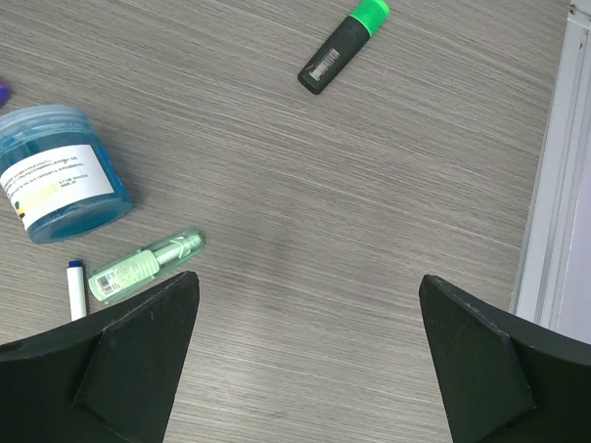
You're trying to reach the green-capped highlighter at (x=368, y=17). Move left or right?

right

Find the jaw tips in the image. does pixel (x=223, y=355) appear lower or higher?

lower

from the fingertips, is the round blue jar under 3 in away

no

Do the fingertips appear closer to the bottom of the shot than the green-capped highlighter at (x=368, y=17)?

yes

